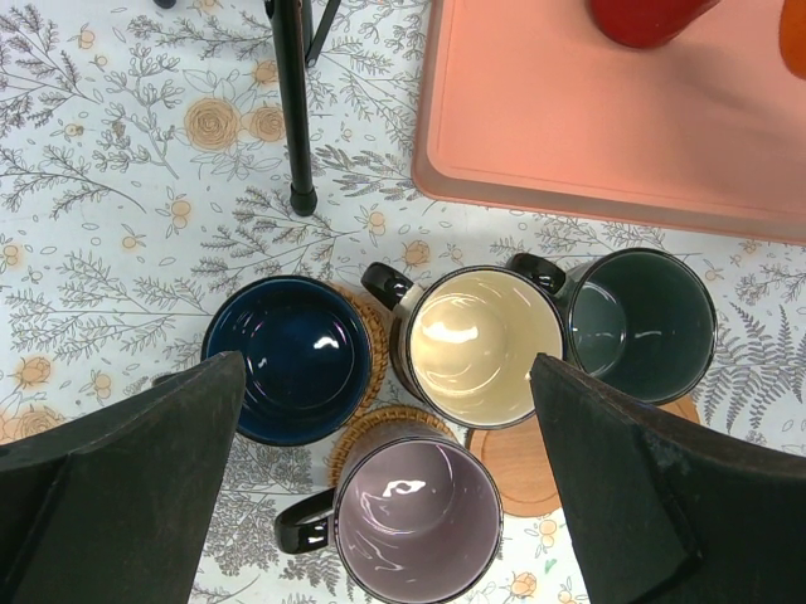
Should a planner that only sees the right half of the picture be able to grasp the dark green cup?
yes
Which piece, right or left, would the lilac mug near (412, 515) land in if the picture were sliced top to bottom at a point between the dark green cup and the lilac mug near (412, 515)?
left
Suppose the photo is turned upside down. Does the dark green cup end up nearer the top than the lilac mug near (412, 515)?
no
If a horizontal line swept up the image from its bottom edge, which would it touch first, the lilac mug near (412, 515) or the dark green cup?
the lilac mug
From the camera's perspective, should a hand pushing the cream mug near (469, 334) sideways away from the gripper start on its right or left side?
left
